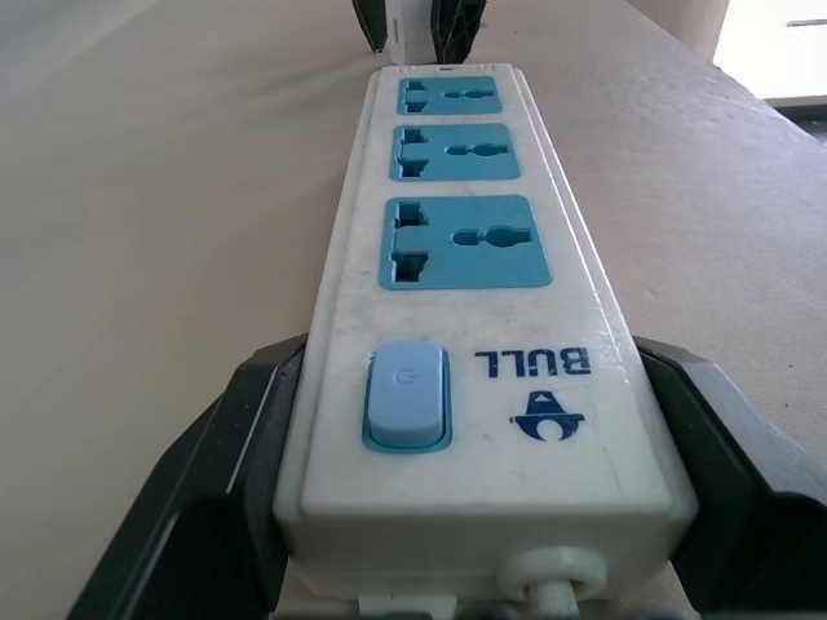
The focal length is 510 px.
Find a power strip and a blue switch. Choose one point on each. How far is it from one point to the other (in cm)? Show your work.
Power strip: pixel (481, 452), depth ~ 6.9 cm
Blue switch: pixel (408, 394), depth ~ 7.2 cm
Gap in the image plane ~ 1.2 cm
Depth gap = 7.2 - 6.9 = 0.3 cm
Distance = sqrt(gap in the image plane**2 + depth gap**2) = sqrt(1.2**2 + 0.3**2) = 1.2 cm
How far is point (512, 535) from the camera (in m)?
0.066
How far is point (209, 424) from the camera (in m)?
0.068
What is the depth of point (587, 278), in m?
0.094
